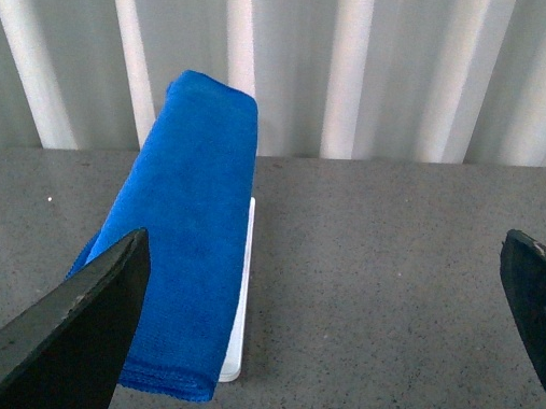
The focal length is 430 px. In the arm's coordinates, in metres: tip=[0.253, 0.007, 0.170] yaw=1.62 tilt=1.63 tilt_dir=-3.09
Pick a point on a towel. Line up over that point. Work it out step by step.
Towel: pixel (186, 226)
Going straight down, the gripper lands: below the picture
Gap right in the picture ≈ -0.074 m
Gap up in the picture ≈ 0.176 m
Picture right, in the arm's axes = (cos(yaw), sin(yaw)) = (cos(1.62), sin(1.62)) = (-0.049, 0.999)
Picture up, in the arm's axes = (-sin(yaw), cos(yaw)) = (-0.999, -0.049)
Move = gap right * picture right + gap up * picture up = -0.074 * (-0.049, 0.999) + 0.176 * (-0.999, -0.049) = (-0.172, -0.083) m
New position = tip + move = (0.253, 0.007) + (-0.172, -0.083) = (0.081, -0.076) m
Length of the move = sqrt((-0.172)^2 + (-0.083)^2) = 0.191 m
Lined up before moving (within 0.02 m)? 0.191 >= 0.02, so no
